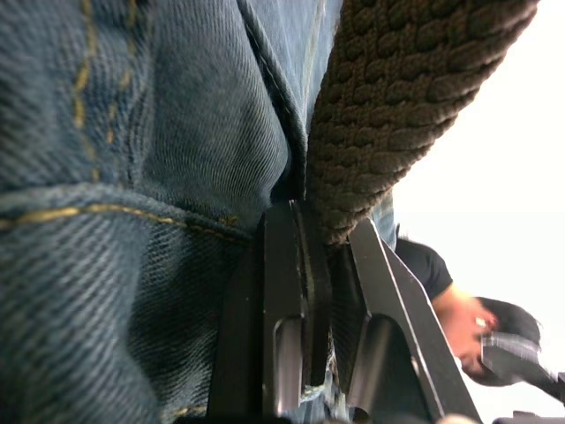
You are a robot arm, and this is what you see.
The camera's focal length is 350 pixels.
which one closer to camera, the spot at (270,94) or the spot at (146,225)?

the spot at (146,225)

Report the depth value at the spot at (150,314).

3 inches

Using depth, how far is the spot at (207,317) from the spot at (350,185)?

2 inches

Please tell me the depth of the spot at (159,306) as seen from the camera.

3 inches

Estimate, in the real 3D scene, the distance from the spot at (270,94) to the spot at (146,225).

2 inches

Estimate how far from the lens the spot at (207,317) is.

3 inches

